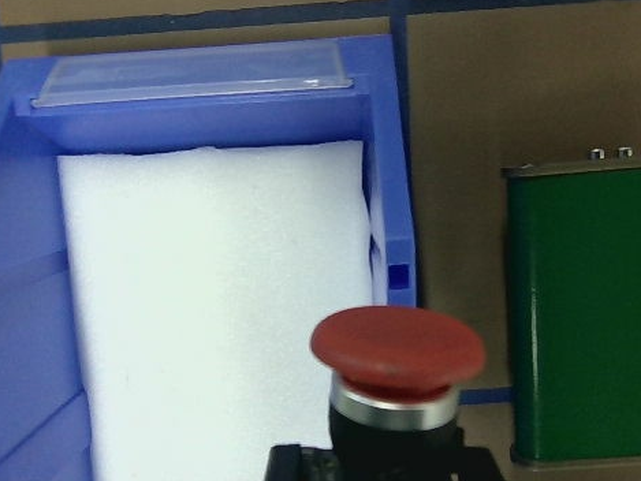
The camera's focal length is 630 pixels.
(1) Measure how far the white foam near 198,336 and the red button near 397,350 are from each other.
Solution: Approx. 0.252 m.
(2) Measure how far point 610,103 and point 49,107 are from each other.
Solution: Approx. 0.310 m.
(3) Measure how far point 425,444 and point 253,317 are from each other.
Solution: Approx. 0.240 m.
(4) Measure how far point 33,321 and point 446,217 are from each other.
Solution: Approx. 0.237 m.
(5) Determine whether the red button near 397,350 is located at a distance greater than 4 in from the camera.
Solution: Yes.
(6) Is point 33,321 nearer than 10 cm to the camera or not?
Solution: No.
